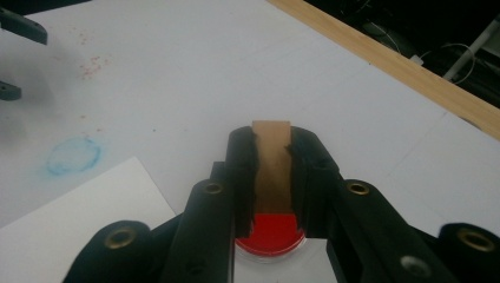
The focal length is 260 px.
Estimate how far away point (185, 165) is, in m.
0.256
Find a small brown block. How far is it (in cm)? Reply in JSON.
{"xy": [271, 131], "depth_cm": 10.0}
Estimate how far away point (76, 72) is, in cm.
32.6
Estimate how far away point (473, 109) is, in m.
0.366
